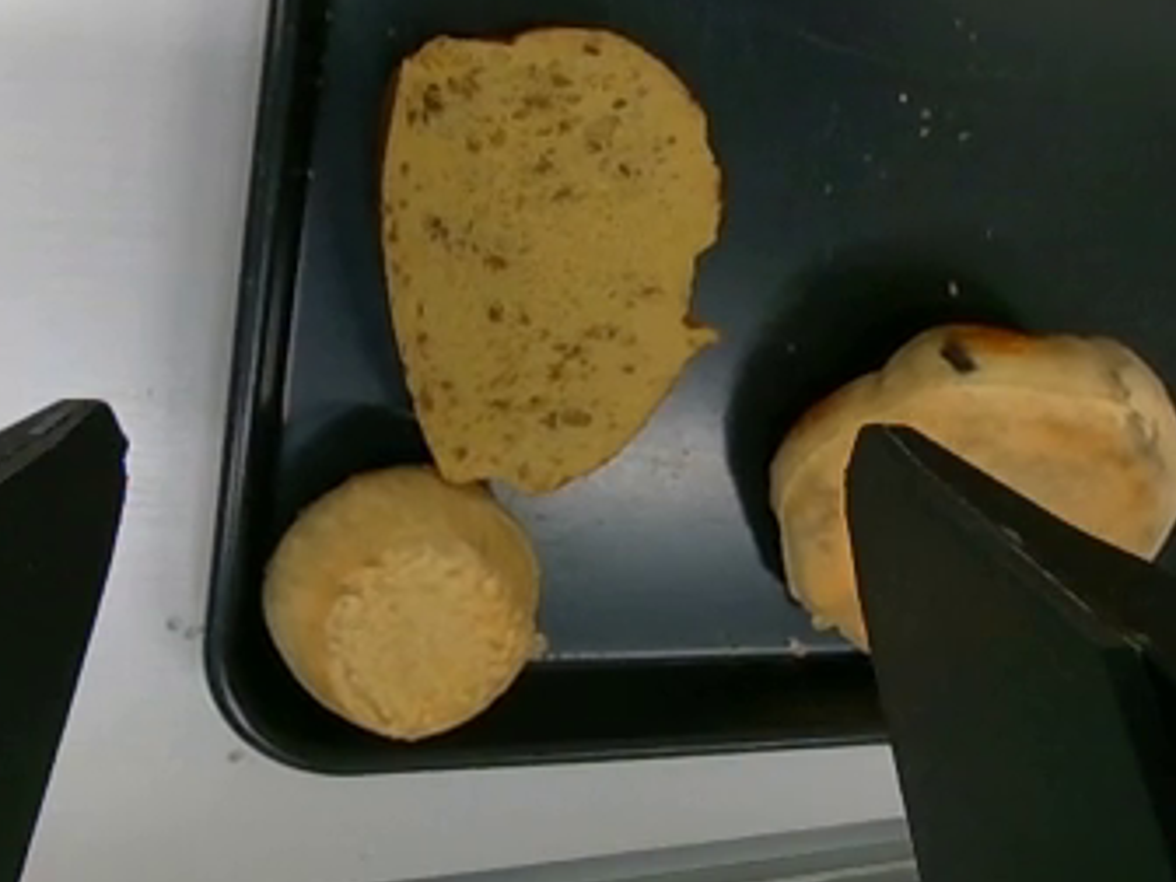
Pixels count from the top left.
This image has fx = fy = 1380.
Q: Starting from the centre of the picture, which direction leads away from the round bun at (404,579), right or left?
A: right
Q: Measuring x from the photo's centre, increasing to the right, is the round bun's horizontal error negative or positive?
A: negative
